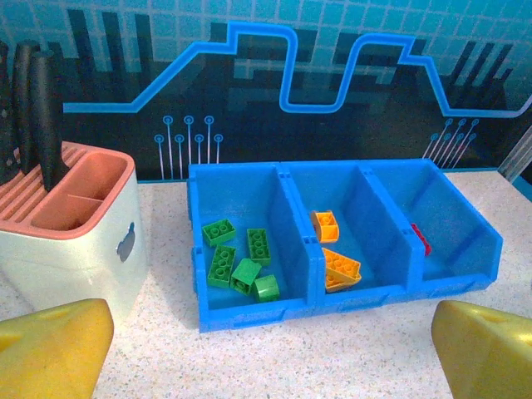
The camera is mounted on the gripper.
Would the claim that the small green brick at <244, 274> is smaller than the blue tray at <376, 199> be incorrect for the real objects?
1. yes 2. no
2. no

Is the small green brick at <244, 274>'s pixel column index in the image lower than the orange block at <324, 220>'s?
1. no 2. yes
2. yes

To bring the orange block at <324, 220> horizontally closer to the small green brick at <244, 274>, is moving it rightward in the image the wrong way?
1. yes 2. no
1. yes

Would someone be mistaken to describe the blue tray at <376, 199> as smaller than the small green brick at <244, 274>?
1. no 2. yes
2. yes

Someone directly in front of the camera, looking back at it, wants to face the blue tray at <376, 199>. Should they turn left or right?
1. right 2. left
2. left

